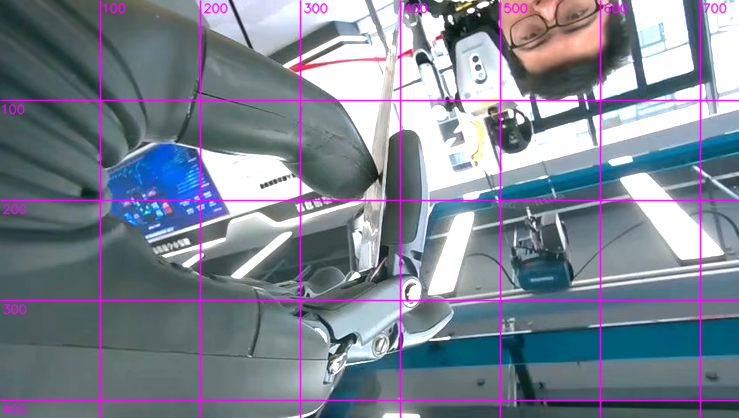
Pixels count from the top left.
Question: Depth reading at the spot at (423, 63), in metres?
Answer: 1.86

